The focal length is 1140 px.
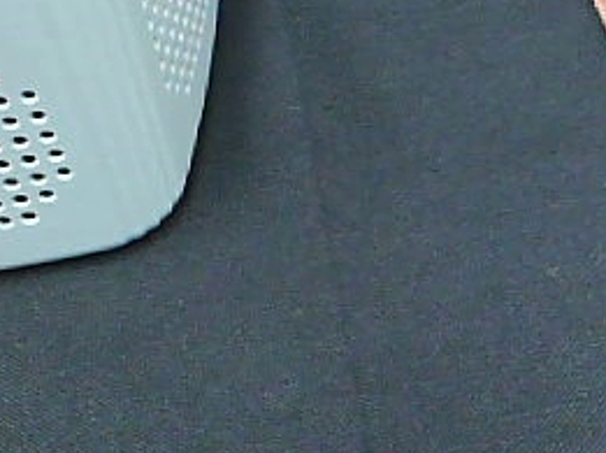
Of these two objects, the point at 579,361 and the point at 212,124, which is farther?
the point at 212,124

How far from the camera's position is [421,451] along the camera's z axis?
0.393m

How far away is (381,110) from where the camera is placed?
507 mm

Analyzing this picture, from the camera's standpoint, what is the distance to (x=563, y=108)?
19.38 inches

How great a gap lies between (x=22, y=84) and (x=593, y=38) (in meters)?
0.260

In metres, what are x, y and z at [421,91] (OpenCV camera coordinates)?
(0.053, -0.060, 0.511)

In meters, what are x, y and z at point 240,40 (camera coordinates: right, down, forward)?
(-0.030, -0.088, 0.550)

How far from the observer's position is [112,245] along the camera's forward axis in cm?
46.7

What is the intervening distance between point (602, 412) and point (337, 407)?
0.093 metres

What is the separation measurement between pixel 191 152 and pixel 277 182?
3.8cm

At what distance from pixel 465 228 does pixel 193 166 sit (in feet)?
0.405

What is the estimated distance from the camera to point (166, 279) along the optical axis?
46.0cm

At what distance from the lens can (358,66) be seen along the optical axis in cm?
52.8

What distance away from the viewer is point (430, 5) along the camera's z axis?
55.0 cm

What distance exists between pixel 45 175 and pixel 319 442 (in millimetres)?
143

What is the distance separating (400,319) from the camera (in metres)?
0.431

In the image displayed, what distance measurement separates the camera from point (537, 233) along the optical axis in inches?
17.66

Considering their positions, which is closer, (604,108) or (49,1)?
(49,1)

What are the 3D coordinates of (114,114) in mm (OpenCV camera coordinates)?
(-69, -41, 422)

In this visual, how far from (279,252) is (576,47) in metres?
0.170
